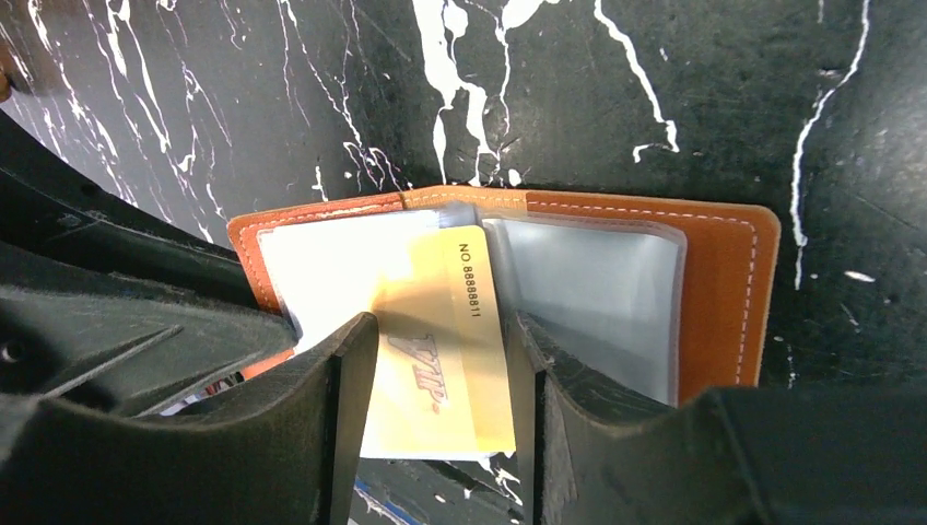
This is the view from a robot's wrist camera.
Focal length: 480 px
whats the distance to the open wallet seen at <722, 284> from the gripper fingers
8.0 centimetres
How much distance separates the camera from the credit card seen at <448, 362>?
15.4 centimetres
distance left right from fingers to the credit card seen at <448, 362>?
0.3 centimetres right
